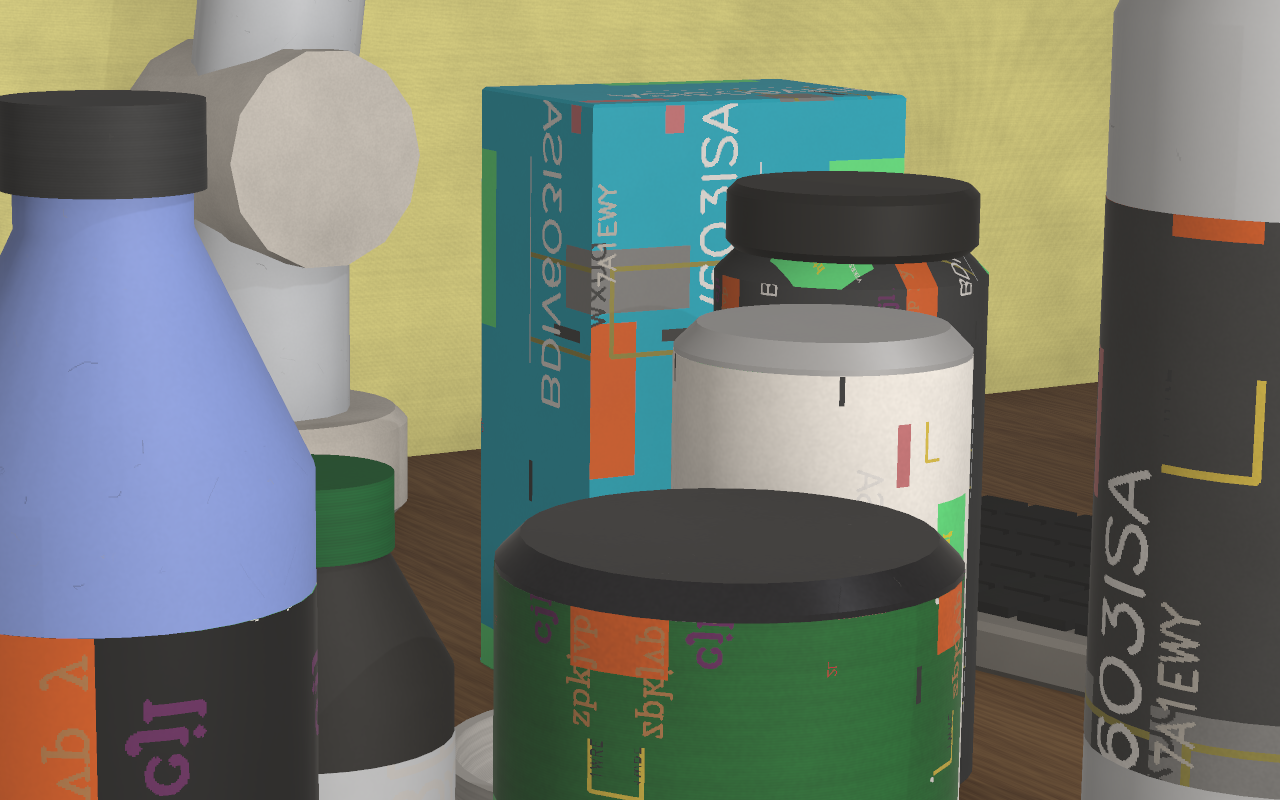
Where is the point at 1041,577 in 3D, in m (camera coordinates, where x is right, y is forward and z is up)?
(0.114, 0.813, -0.050)

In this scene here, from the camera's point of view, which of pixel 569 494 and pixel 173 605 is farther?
pixel 569 494

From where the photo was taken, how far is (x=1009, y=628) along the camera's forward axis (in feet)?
2.526

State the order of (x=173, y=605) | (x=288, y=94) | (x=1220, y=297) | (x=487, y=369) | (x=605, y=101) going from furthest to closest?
(x=288, y=94) > (x=487, y=369) > (x=605, y=101) > (x=1220, y=297) > (x=173, y=605)

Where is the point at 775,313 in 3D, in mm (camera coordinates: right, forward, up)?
(24, 518, 16)

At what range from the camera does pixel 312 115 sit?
35.71 inches

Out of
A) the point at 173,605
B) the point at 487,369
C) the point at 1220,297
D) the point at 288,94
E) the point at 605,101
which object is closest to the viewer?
the point at 173,605

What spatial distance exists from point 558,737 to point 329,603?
61 mm

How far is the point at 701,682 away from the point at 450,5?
64.7 centimetres

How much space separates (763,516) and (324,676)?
7.6cm

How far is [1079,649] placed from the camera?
75.3cm

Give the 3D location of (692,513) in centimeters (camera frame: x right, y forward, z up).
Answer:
(0.8, 46.5, -1.8)

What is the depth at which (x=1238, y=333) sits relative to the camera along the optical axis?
53.4cm

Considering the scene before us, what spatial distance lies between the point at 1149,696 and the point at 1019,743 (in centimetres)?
16.0

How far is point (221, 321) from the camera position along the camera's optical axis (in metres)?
0.413

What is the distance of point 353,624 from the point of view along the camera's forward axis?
1.555 ft

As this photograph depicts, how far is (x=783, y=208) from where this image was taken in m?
0.631

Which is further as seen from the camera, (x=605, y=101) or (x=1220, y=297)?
(x=605, y=101)

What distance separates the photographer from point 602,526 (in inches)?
17.90

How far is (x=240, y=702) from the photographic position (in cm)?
40.8

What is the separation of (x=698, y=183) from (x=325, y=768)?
0.911 ft

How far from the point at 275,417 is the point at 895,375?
118mm

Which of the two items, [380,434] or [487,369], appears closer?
[487,369]
